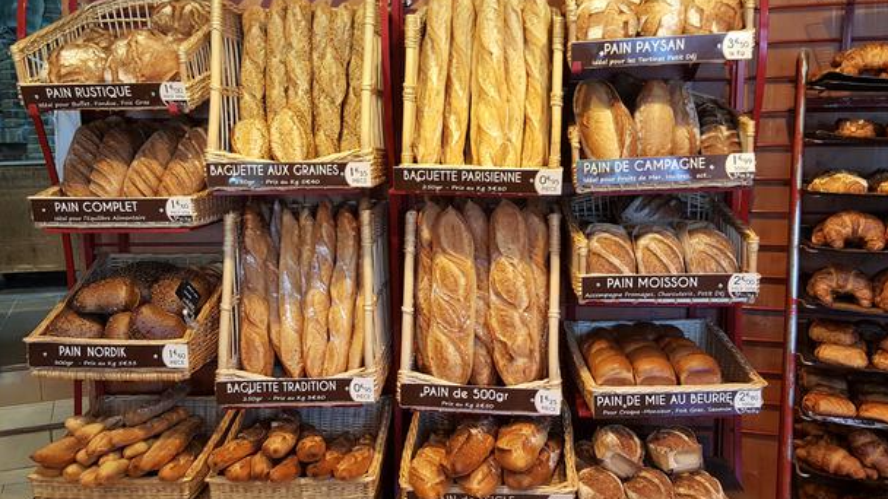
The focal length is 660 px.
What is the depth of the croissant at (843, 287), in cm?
244.3
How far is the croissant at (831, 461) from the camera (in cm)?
249.2
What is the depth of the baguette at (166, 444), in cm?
230.3
